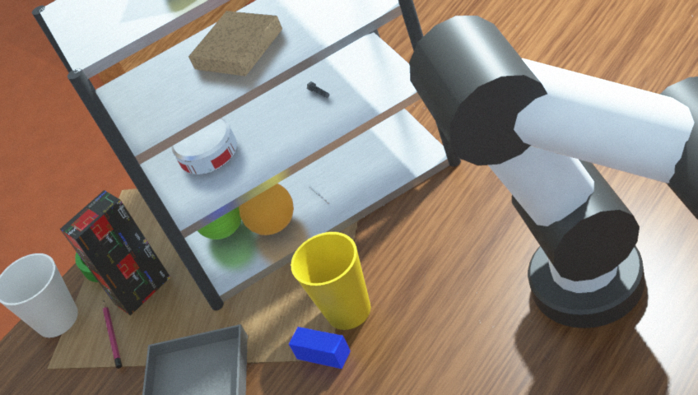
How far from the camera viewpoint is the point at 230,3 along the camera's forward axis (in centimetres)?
357.4

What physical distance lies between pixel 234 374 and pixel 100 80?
244.8 cm

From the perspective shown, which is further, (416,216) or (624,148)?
(416,216)

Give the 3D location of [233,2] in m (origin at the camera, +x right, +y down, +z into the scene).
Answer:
(-0.405, -0.682, 3.585)

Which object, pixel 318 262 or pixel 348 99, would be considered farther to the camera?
pixel 348 99

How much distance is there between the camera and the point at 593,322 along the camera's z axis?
3.967 feet

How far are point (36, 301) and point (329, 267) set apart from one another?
0.41 m

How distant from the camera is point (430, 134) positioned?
151.6 cm

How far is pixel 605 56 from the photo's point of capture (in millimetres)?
1546

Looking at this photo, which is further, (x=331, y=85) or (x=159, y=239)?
(x=159, y=239)

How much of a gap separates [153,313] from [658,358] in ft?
2.26

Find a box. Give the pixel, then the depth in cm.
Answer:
[235,43], 128.9 cm

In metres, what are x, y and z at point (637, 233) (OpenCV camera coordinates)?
(0.322, 0.040, 1.143)

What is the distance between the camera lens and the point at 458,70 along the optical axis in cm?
97.0

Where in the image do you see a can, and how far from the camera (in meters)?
[207, 148], 1.364 meters

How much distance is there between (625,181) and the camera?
1.36 metres

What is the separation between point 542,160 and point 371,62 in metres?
0.45

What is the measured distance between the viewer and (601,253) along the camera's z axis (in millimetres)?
1146

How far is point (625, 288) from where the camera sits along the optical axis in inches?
47.39
